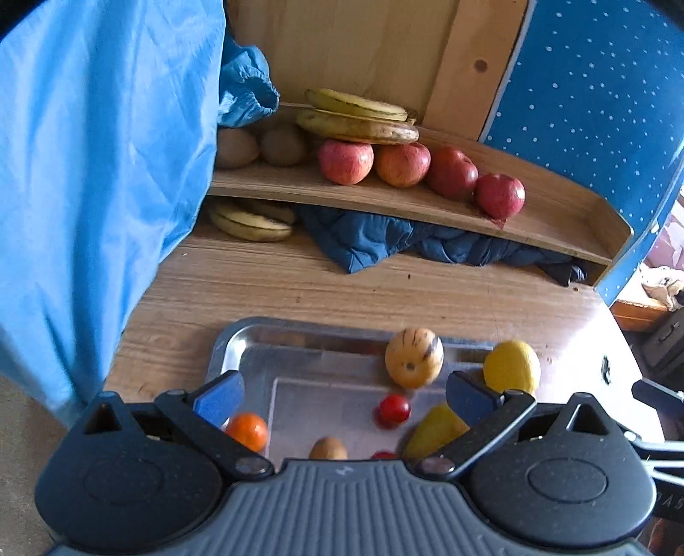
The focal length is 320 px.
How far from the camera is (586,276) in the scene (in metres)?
0.439

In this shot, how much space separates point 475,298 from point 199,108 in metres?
0.381

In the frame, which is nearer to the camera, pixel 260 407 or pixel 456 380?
pixel 456 380

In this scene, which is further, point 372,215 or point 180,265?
point 372,215

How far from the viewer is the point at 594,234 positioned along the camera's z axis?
44.8cm

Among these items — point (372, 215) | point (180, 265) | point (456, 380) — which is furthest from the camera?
point (372, 215)

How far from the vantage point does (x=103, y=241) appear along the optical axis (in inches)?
7.51

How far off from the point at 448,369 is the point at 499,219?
225 millimetres

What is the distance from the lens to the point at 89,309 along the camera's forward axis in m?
0.207

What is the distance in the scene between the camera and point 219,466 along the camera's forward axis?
0.060 m

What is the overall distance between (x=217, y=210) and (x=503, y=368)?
352mm

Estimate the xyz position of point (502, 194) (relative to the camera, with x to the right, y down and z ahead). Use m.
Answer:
(0.198, -0.129, 0.348)

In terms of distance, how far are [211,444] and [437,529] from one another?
5.5 cm

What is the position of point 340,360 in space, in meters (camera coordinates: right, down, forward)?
(-0.005, 0.056, 0.278)

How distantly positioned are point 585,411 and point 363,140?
313mm

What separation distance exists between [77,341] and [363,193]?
0.341 metres

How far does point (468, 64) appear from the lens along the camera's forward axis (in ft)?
1.004

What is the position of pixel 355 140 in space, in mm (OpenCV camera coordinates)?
(11, -167, 307)

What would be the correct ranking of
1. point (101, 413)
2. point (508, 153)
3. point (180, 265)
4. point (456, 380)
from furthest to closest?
point (508, 153)
point (180, 265)
point (456, 380)
point (101, 413)

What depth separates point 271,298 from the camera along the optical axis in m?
0.312

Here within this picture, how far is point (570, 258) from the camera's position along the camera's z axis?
42.3cm

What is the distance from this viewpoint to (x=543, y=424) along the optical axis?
80 millimetres
